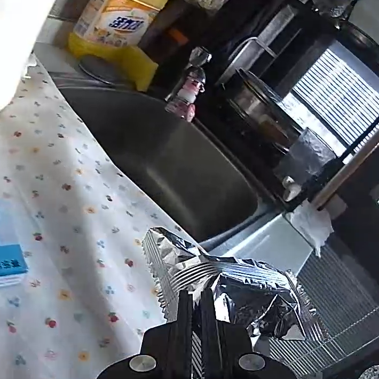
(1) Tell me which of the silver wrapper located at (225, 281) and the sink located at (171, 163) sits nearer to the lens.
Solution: The silver wrapper is nearer.
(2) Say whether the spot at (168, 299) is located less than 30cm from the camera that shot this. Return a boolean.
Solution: true
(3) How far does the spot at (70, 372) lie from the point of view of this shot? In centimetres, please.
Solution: Estimated at 17.6cm.
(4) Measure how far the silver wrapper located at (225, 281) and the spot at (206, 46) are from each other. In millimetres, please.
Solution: Approximately 642mm.
